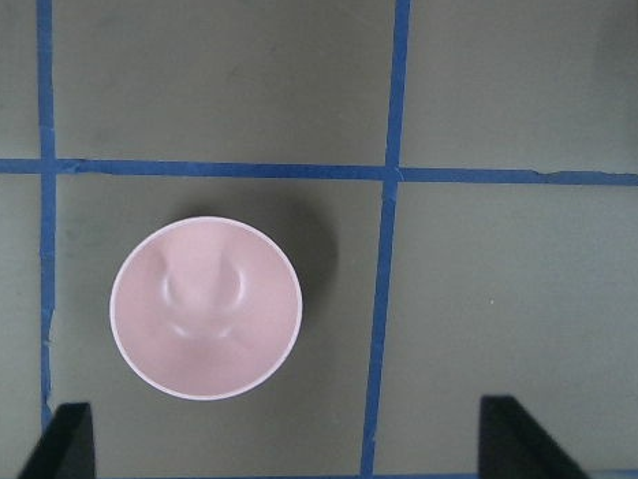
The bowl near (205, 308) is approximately 5 inches in width.
